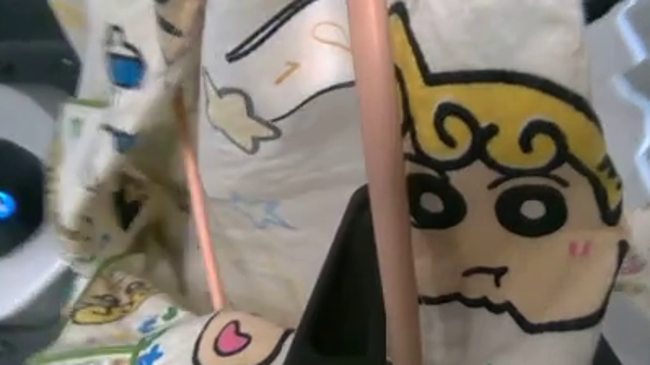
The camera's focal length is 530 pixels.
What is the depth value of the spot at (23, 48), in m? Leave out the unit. 0.35
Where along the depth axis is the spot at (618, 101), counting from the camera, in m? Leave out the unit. 1.44
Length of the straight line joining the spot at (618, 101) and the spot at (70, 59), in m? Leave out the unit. 1.48
